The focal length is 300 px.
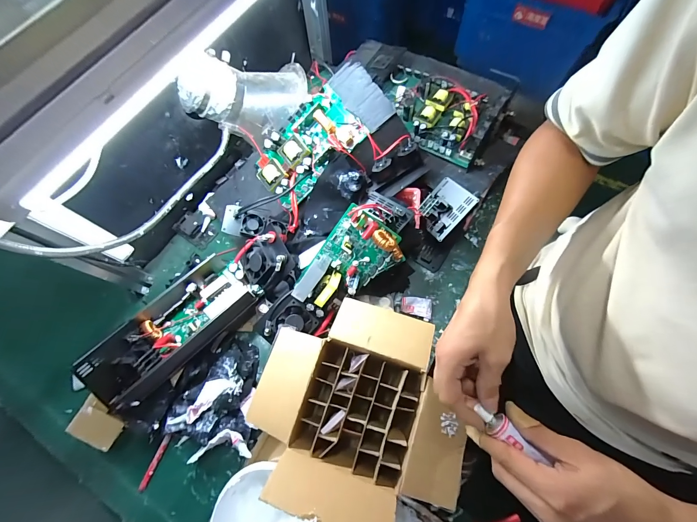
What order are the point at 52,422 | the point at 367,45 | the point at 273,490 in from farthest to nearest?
the point at 367,45 → the point at 52,422 → the point at 273,490

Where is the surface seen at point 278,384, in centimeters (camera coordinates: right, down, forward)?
(-9.8, 17.2, 41.4)

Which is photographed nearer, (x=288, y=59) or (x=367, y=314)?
(x=367, y=314)

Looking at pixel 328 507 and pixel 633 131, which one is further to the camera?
pixel 328 507

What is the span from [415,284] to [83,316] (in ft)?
2.213

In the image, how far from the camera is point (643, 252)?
268 mm

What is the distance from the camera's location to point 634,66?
227mm

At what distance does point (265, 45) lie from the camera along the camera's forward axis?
0.723 meters

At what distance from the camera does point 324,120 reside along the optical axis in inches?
20.50

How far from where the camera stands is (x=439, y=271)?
1.938ft

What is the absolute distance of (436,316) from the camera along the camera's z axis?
56.0cm

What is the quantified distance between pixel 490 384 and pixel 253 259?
39.7 cm

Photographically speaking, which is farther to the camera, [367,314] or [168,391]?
[168,391]

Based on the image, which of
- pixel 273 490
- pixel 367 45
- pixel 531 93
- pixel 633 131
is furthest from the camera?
pixel 531 93

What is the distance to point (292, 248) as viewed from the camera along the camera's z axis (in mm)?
559

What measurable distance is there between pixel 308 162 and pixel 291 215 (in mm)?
105

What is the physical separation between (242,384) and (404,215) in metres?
0.395

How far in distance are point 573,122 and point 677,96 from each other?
0.251ft

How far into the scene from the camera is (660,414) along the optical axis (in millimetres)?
260

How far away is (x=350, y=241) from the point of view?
476mm

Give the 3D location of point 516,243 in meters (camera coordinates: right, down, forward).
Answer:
(0.173, -0.018, 0.306)

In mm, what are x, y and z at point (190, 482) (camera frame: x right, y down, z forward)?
(-257, 359, 482)

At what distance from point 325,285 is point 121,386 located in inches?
13.27
